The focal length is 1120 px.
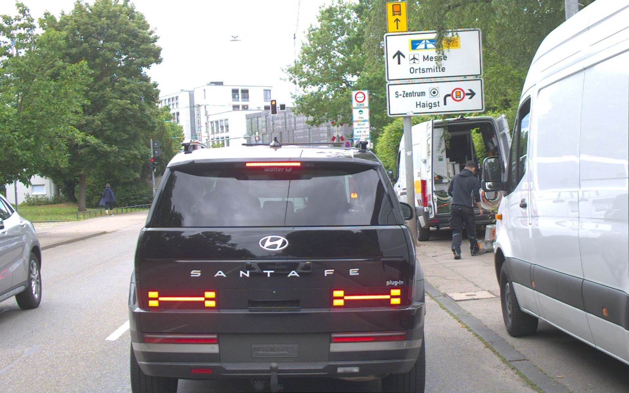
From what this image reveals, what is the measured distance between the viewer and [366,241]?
6.49 meters

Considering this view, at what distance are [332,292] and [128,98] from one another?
53.6 m

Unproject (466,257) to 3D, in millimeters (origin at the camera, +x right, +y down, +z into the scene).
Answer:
(2588, 1079, 18849)

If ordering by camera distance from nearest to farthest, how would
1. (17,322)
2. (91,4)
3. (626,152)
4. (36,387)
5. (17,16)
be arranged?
(626,152)
(36,387)
(17,322)
(17,16)
(91,4)

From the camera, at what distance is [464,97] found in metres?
23.2

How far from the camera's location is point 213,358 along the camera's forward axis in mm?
6440

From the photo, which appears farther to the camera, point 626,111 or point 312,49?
point 312,49

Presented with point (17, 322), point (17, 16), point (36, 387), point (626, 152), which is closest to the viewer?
point (626, 152)

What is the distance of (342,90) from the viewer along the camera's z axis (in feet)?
205

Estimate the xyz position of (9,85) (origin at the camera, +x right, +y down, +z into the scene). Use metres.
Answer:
(-8.96, -3.15, 33.16)

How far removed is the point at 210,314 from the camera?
6.42 meters

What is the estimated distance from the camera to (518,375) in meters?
8.65

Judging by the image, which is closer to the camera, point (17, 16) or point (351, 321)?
point (351, 321)

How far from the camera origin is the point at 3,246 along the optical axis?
38.1 feet

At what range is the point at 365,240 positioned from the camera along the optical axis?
6.45 meters

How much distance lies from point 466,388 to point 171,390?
2229 mm

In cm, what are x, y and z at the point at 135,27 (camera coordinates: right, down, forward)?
(-939, -875, 5967)

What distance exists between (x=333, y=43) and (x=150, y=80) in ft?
33.9

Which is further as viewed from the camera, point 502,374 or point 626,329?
point 502,374

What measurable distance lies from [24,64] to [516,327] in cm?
2774

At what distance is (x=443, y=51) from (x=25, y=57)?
17.6 m

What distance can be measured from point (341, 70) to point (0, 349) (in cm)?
5455

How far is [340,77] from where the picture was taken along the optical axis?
210 ft
